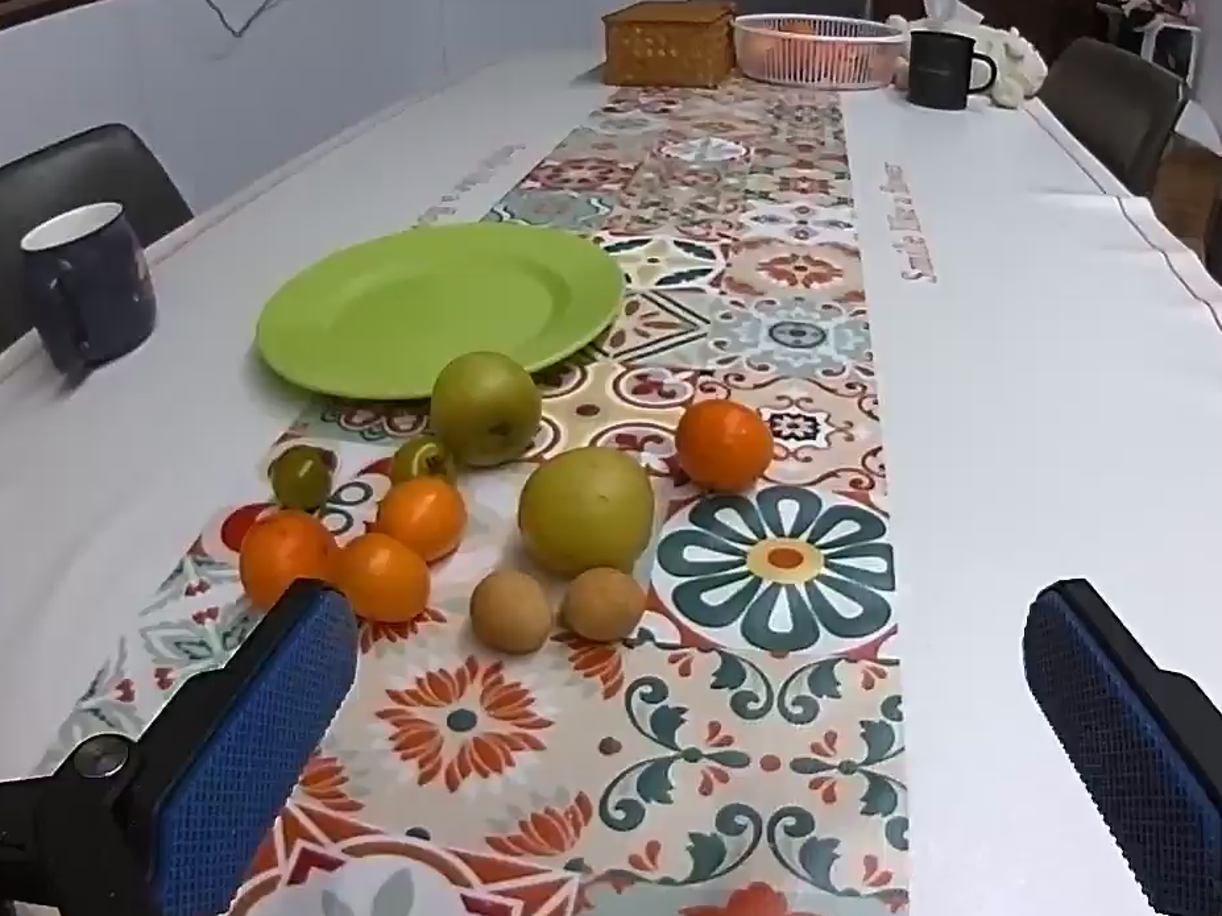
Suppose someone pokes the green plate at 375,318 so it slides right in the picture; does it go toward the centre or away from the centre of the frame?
Toward the centre
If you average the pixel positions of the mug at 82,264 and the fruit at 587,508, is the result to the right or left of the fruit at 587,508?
Left
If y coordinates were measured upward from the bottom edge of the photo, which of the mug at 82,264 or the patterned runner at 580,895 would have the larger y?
The mug
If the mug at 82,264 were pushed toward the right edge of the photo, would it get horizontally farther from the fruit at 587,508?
No
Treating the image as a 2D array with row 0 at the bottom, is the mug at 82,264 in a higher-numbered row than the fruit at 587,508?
Yes
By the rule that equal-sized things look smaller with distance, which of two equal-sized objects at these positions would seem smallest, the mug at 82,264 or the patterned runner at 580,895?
The mug
